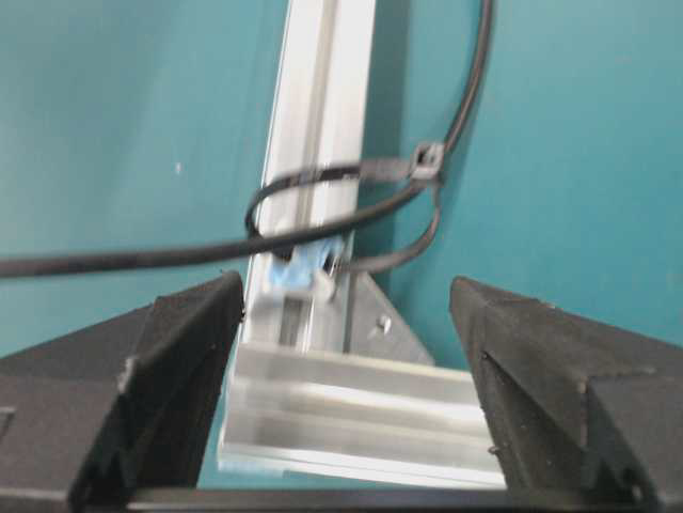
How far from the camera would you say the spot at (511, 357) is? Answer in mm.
111 mm from the camera.
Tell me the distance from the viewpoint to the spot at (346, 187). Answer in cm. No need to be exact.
Roughly 22 cm.
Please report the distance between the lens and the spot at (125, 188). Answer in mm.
Around 237 mm.
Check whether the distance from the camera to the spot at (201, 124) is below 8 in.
nope
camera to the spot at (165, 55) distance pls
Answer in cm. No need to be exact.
Somewhere near 26 cm.
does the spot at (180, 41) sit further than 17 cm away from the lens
yep
